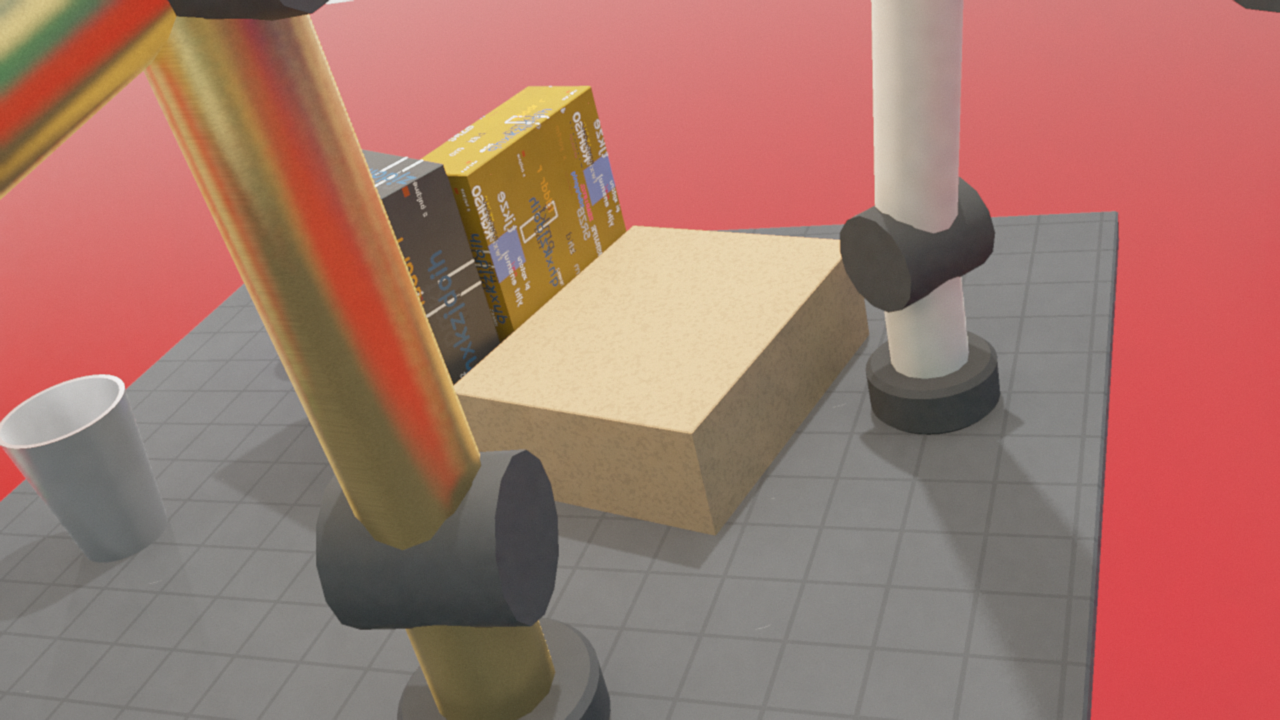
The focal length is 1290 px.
(1) Checking: how far is the cup seen at (x=88, y=465) from my camera right now?
Solution: about 88 centimetres
(2) In this picture, how far from the camera is the box seen at (x=671, y=371)?
Solution: about 83 centimetres
(3) Tell me the distance between the camera and the spot at (x=337, y=167).
Solution: about 50 centimetres
